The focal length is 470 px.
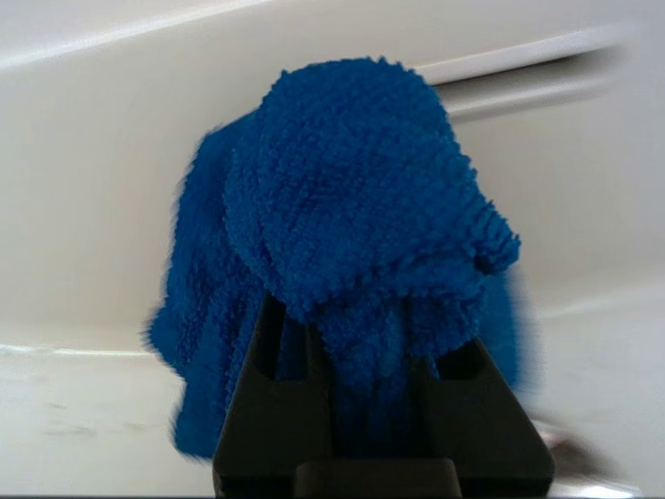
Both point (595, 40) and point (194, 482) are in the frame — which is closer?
point (595, 40)

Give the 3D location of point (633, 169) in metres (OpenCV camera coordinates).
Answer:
(0.099, -0.026, 0.158)

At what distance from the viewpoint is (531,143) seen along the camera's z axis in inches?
5.94

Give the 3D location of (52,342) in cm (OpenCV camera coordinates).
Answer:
(-12.9, 4.3, 20.6)

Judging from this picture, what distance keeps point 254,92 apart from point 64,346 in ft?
0.50

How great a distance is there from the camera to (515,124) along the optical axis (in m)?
0.15

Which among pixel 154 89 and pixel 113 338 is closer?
pixel 154 89

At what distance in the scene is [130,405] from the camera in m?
0.20

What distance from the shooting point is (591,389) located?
0.18 metres

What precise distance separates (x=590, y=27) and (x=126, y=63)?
0.13 meters

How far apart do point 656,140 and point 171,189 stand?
15.8 cm

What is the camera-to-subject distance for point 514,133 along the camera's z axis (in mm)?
149

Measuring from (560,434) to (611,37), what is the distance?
13.1cm

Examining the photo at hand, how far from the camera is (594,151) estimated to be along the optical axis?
0.15 m

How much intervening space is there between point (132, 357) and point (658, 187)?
219 mm

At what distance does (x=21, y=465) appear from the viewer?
190mm

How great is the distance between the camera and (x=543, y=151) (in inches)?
6.02

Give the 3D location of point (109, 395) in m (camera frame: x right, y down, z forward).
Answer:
(-0.101, 0.066, 0.202)

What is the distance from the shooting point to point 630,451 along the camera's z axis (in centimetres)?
16.7

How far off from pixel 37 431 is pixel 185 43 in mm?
177
